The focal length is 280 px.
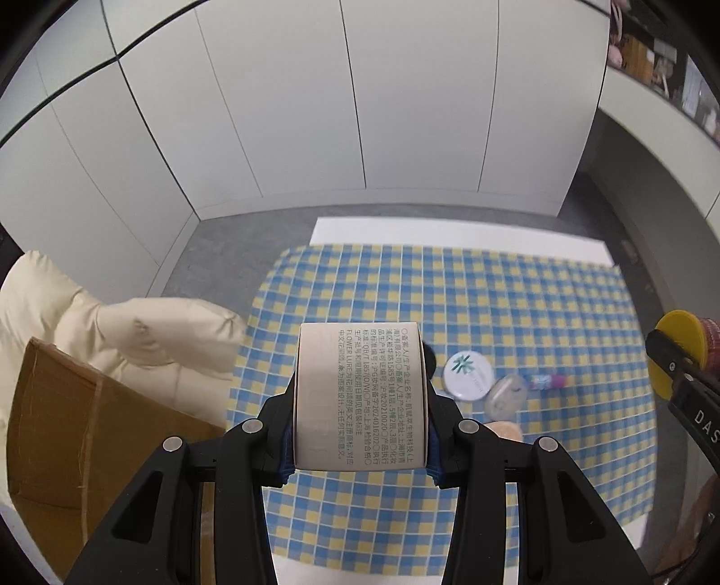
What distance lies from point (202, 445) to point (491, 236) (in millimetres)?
445

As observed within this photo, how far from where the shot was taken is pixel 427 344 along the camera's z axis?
0.317 m

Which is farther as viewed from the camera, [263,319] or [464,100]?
[464,100]

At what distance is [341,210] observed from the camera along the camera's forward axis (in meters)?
1.150

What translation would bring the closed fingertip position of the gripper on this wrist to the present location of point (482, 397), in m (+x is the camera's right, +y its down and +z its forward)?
(0.132, 0.064, 0.133)

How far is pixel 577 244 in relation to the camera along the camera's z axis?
1.220 ft

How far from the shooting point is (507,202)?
3.393 feet

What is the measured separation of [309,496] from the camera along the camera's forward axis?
0.240 meters

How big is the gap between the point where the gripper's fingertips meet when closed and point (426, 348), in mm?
189

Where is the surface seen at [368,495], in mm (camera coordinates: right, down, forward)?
(11, 195, 236)

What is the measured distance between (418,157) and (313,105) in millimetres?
432

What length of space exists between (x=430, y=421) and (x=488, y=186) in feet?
3.841

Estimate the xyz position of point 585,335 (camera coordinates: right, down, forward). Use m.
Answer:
(0.317, 0.042, 0.290)

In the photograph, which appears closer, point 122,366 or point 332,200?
point 122,366

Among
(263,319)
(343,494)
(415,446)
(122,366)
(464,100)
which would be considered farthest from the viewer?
(464,100)

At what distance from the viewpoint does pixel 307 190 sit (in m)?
1.110

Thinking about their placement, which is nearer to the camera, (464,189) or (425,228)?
(425,228)

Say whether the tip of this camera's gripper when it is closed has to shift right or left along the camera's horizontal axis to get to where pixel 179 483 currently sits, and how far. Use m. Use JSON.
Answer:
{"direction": "left", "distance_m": 0.044}

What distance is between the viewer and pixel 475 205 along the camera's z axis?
1.083 m

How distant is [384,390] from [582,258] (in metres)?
0.478

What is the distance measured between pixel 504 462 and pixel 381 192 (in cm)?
115.4

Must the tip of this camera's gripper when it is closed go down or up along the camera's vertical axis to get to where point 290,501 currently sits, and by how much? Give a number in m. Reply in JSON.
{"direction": "down", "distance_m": 0.176}

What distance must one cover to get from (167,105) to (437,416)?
130.5 centimetres

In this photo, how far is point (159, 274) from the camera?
1031mm

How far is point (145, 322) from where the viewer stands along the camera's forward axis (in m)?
0.302

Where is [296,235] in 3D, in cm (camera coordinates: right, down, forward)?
(-25.3, -28.9, 110.2)

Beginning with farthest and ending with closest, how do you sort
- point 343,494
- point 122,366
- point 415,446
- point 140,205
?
point 140,205 → point 122,366 → point 343,494 → point 415,446
